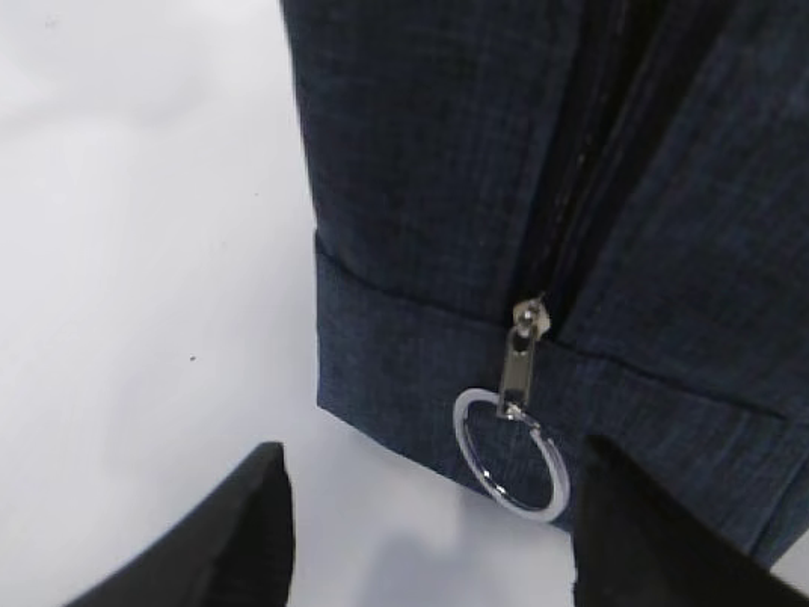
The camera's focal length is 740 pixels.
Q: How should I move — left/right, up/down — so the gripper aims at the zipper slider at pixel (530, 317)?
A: Right by 1 inch / up by 1 inch
